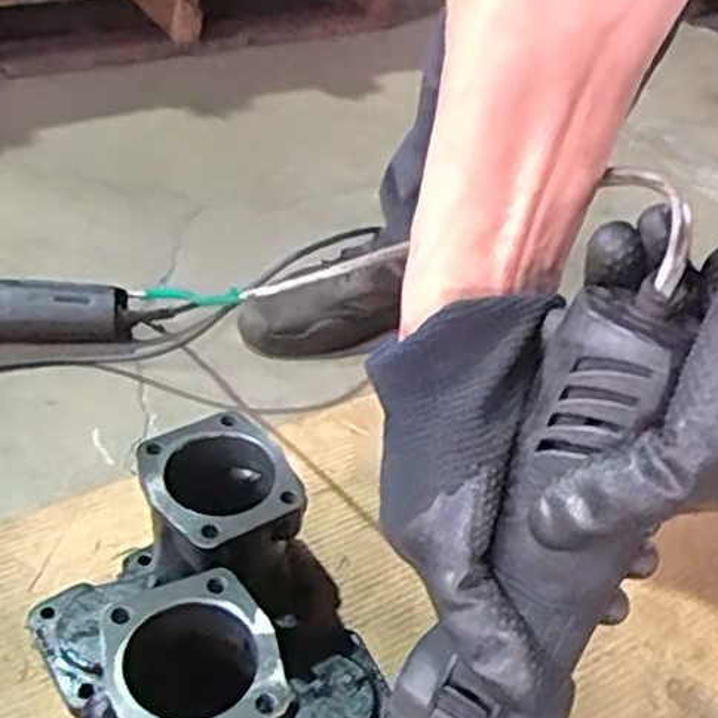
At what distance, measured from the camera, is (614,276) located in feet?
0.956

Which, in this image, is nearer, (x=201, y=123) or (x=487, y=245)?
(x=487, y=245)

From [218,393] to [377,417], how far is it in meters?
0.145

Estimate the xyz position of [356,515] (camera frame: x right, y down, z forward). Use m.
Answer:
(-0.002, 0.129, 0.710)

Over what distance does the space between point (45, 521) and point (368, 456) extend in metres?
0.269

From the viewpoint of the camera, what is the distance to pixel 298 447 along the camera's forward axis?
754 millimetres

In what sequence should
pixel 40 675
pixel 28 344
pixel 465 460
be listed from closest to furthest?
pixel 465 460 < pixel 40 675 < pixel 28 344

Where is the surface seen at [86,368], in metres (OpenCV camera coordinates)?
(-0.251, 0.010, 0.809)

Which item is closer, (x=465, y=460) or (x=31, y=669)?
(x=465, y=460)

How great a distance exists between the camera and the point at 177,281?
36.57 inches

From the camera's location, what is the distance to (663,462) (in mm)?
252

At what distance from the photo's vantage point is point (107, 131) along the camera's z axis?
3.771ft

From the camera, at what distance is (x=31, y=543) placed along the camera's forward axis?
0.656 m

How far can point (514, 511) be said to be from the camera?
0.301 metres

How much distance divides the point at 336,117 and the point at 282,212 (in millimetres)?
237

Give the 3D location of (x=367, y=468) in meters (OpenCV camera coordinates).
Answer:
(0.007, 0.094, 0.748)

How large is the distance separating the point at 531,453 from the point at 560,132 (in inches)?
4.29

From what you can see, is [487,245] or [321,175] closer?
[487,245]

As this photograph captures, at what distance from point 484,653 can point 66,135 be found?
3.232ft

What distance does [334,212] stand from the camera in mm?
1038

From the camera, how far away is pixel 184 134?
3.856 feet

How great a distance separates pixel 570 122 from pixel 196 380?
55.7 cm

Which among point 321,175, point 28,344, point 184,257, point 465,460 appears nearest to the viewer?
point 465,460
